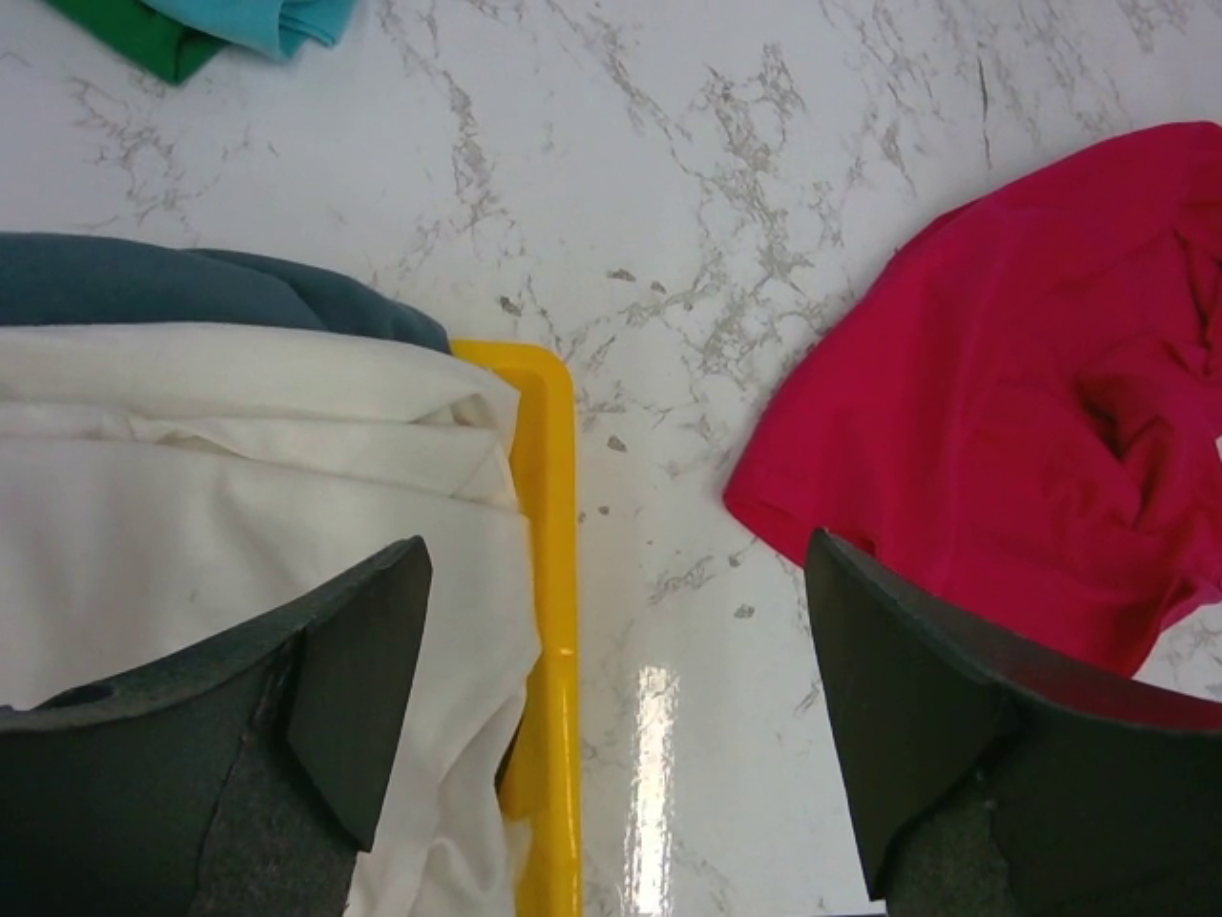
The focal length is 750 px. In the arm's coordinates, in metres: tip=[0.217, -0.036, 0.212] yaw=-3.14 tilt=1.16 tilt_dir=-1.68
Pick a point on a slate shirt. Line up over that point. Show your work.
Slate shirt: pixel (172, 287)
Going straight down, the gripper lands at: (522, 604)
Gap right in the image ≈ -0.124 m
Gap up in the image ≈ 0.099 m
Image right, in the arm's axes = (cos(yaw), sin(yaw)) = (cos(-3.14), sin(-3.14)) = (-1.000, -0.002)
Image up, in the arm's axes = (-sin(yaw), cos(yaw)) = (0.002, -1.000)
Move = gap right · image right + gap up · image up = -0.124 · (-1.000, -0.002) + 0.099 · (0.002, -1.000) = (0.124, -0.099) m
New position = tip + move = (0.217, -0.036) + (0.124, -0.099) = (0.341, -0.135) m
Length of the move = √(0.124² + (-0.099)²) = 0.159 m
Lined up before moving (within 0.02 m)? 0.159 ≥ 0.02, so no
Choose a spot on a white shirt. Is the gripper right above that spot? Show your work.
White shirt: pixel (210, 497)
Going straight down, the gripper lands at: (522, 604)
Gap right in the image ≈ -0.100 m
Gap up in the image ≈ 0.026 m
Image right, in the arm's axes = (cos(yaw), sin(yaw)) = (cos(-3.14), sin(-3.14)) = (-1.000, -0.002)
Image up, in the arm's axes = (-sin(yaw), cos(yaw)) = (0.002, -1.000)
Move = gap right · image right + gap up · image up = -0.100 · (-1.000, -0.002) + 0.026 · (0.002, -1.000) = (0.100, -0.026) m
New position = tip + move = (0.217, -0.036) + (0.100, -0.026) = (0.317, -0.062) m
Length of the move = √(0.100² + (-0.026)²) = 0.103 m
Lined up (within 0.02 m)? 0.103 ≥ 0.02, so no
